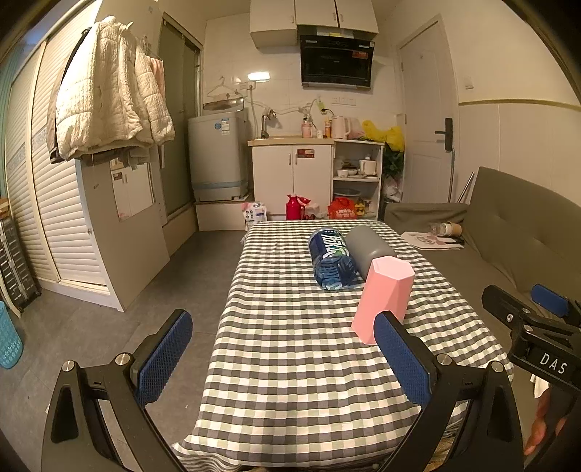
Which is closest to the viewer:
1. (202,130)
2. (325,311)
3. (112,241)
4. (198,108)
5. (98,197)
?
(325,311)

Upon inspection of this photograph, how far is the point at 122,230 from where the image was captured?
100.5 cm

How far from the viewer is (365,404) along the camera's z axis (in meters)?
0.169

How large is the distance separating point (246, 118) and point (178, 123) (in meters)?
0.714

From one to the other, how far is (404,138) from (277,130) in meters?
1.355

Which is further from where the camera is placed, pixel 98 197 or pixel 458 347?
pixel 98 197

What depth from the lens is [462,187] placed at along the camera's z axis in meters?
1.118

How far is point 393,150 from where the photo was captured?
1.857 metres

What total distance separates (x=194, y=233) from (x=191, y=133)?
0.937 metres

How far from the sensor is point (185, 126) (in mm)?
1716

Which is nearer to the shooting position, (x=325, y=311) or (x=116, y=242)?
(x=325, y=311)

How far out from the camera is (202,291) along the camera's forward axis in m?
1.201

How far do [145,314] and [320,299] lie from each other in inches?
41.63

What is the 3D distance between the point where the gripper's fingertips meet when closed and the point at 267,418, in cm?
13.0

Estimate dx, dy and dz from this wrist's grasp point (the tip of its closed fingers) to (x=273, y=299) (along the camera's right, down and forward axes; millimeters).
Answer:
(-13, 42, 201)

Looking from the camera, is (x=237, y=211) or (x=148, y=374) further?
(x=237, y=211)

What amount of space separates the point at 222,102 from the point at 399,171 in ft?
6.545

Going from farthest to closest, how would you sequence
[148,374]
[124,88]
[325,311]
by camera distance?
[124,88]
[325,311]
[148,374]

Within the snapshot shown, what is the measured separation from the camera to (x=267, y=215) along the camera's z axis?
6.824 feet

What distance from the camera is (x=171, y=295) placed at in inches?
45.58

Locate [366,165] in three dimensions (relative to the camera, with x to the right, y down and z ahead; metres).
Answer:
(0.829, -0.817, 1.968)

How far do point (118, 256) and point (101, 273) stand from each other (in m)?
0.141

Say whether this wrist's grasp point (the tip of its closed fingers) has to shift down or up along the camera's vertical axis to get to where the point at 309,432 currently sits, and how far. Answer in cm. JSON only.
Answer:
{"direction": "down", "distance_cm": 13.0}

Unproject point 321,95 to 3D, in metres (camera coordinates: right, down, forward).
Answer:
(0.409, -1.601, 1.912)

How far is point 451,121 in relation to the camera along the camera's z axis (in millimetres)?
1057

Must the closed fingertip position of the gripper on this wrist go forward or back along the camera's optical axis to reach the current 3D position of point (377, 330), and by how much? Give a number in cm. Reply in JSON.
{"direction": "back", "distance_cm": 2.9}

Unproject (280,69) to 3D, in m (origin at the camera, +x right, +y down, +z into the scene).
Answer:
(-0.020, -1.891, 1.809)
